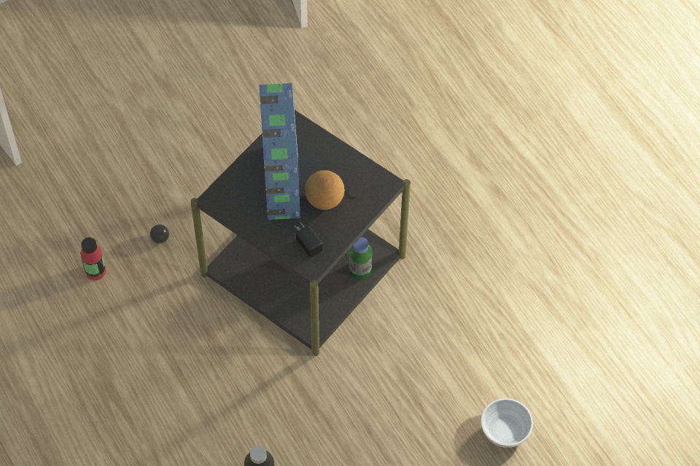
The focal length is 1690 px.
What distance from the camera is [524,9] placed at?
3815 mm

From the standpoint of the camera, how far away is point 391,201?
3.23 metres

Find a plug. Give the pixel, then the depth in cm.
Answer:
(308, 240), 313.5 cm

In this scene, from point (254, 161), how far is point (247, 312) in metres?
0.33

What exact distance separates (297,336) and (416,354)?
239 millimetres

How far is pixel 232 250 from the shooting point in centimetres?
346.2

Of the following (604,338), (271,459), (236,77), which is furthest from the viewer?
(236,77)

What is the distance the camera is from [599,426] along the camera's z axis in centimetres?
328.0

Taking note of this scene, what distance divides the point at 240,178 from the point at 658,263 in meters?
0.89

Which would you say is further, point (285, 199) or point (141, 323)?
point (141, 323)

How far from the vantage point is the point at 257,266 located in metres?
3.44

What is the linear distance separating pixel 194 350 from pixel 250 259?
22.7 centimetres

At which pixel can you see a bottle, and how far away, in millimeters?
[92, 259], 3376 millimeters

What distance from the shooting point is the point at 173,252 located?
3.48 meters

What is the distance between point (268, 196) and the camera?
3125 millimetres

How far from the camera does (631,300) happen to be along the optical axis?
342.6cm

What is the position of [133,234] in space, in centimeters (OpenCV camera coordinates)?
(-44.7, 0.2, 350.1)

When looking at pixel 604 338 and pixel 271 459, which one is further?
pixel 604 338

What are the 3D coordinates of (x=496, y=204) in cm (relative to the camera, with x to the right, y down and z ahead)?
(30.8, -6.0, 354.4)
